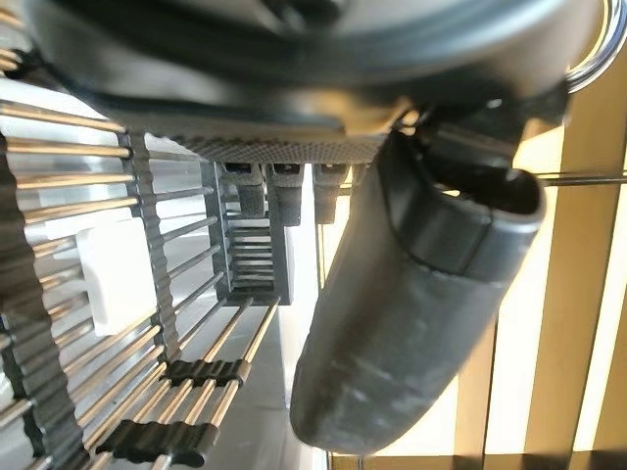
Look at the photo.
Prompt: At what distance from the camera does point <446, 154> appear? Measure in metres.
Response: approx. 0.055 metres

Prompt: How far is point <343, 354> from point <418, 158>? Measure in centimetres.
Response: approx. 4.3 centimetres

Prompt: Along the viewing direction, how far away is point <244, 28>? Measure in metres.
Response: approx. 0.041 metres

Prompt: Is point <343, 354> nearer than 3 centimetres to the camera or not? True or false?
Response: false

